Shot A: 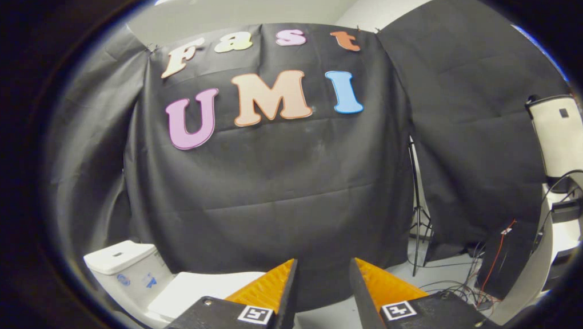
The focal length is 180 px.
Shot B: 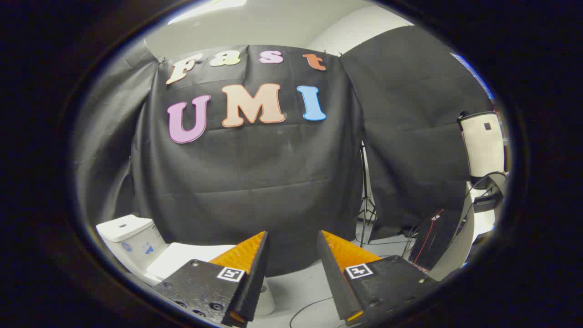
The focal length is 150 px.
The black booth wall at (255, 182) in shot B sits 69.8 centimeters from the camera.
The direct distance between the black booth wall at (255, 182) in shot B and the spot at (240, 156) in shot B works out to 16.2 centimeters.
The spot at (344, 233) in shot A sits 72.7 centimeters from the camera.
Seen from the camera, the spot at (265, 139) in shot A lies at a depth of 74.9 centimeters.
